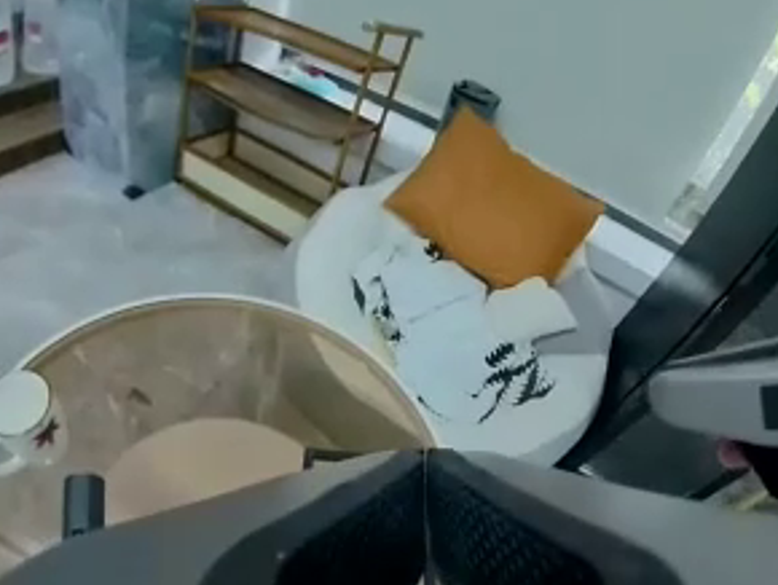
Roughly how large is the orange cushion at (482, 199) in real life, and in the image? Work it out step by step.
Physical size: about 52.1 cm
Endpoints: (424, 157), (567, 261)
Size in pixels = sqrt((567 - 424)^2 + (261 - 157)^2) = 177 px
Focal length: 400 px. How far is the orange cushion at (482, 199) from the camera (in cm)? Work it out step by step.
Depth = focal length * physical size / size in pixels = 400 * 52.1 / 177 = 117.7 cm
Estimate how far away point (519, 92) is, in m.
1.370
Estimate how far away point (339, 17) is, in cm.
147.7
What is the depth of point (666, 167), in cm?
128.3
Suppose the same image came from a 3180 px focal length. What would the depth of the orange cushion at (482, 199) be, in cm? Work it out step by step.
Depth = focal length * physical size / size in pixels = 3180 * 52.1 / 177 = 936.0 cm
